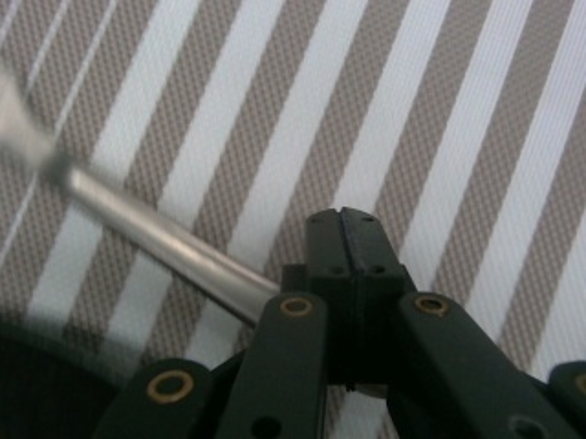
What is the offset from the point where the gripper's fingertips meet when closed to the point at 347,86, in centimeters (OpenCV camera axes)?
(0.4, -4.4, 0.0)

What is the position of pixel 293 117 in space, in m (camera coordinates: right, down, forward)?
(0.000, -0.029, 0.112)

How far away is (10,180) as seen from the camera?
0.365 ft

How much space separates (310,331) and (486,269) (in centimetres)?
7.0

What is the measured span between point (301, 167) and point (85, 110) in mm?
63

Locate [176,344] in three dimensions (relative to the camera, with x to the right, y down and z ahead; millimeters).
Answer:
(-31, 34, 108)

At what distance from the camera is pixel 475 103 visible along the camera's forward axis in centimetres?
11.2

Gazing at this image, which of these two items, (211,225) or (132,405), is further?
(211,225)

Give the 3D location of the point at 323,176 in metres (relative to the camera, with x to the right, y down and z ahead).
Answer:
(0.008, -0.012, 0.111)

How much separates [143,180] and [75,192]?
1.9cm

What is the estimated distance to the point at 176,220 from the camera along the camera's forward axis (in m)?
0.109

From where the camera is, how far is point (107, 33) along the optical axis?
11.4 centimetres

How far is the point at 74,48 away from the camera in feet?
0.374

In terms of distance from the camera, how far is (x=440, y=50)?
4.46 inches

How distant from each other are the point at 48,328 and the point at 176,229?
44 millimetres

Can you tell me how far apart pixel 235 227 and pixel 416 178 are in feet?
0.172

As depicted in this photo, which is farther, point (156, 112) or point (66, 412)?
point (156, 112)

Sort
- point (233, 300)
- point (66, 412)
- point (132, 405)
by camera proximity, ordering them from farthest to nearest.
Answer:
point (233, 300)
point (66, 412)
point (132, 405)

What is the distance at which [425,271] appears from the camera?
0.109m

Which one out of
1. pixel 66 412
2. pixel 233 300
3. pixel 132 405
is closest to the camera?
pixel 132 405

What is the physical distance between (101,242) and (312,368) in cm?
7.9

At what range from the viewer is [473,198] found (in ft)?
0.363

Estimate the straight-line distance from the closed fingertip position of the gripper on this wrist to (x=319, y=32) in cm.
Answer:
6.0

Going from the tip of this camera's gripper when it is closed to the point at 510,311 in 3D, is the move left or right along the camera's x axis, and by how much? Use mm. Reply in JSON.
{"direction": "right", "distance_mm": 49}

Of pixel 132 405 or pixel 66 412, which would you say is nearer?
pixel 132 405

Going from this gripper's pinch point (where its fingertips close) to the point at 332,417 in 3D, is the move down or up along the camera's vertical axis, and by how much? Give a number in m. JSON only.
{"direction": "down", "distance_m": 0.047}

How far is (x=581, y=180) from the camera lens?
0.365ft
